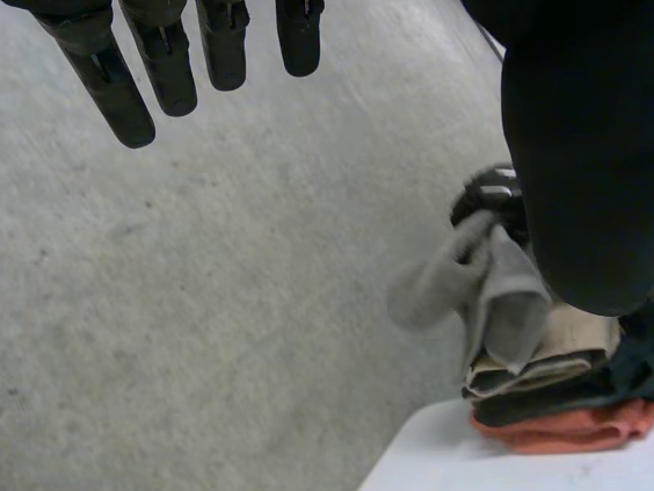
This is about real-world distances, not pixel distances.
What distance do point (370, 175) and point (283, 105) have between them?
291mm

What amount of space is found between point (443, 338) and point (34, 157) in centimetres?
92.2

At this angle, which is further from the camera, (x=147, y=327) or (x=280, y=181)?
(x=280, y=181)

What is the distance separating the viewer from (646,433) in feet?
1.66

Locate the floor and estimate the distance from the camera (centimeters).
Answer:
(175,317), 69.3 centimeters

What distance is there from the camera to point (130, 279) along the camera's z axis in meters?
0.67

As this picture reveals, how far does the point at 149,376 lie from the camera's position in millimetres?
630

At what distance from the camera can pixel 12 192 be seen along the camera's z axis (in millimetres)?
615

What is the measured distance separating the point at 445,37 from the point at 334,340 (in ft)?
5.82

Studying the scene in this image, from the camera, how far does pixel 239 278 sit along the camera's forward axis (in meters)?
0.80

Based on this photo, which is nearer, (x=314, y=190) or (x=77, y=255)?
(x=77, y=255)

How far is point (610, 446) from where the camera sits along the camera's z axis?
509mm

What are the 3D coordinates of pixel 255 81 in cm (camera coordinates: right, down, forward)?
(-16.9, -38.6, 107.0)

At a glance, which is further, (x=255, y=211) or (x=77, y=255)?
(x=255, y=211)

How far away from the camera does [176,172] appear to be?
0.81m

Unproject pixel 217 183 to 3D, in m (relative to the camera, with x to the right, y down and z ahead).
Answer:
(-0.208, -0.117, 0.861)

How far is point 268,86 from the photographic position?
1094 mm

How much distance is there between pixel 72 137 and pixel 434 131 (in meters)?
1.20
